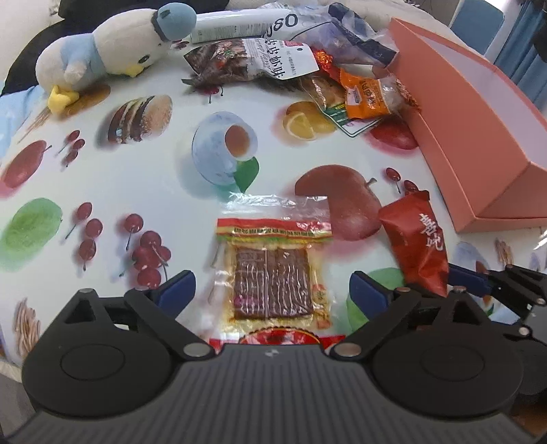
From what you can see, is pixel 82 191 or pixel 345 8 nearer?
pixel 82 191

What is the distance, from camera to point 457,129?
217 mm

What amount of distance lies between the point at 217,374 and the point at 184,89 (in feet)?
1.129

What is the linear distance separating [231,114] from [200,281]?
0.196m

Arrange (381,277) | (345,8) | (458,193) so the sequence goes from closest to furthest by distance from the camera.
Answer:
1. (381,277)
2. (458,193)
3. (345,8)

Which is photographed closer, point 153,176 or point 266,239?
point 266,239

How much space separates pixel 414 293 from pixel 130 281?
0.182m

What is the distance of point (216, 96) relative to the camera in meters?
0.298

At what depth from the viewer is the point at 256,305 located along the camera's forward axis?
0.559 feet

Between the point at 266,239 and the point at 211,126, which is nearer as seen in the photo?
the point at 266,239

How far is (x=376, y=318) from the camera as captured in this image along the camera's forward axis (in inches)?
2.93

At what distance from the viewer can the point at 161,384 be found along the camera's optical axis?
1.75 inches

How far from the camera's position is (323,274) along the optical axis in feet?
0.623

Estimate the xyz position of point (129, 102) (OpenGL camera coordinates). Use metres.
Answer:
(-0.196, 0.154, -0.286)

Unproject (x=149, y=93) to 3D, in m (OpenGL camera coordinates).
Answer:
(-0.170, 0.168, -0.297)

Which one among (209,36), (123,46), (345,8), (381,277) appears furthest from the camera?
(209,36)

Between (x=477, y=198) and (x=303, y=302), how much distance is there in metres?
0.202

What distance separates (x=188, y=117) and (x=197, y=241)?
16.2cm

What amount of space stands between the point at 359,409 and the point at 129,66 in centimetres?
42.8

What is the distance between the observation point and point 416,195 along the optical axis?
0.203 meters

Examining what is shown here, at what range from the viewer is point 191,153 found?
24.4cm

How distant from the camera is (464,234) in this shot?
0.227 metres

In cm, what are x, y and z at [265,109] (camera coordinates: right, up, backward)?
(-0.9, 12.7, -29.2)
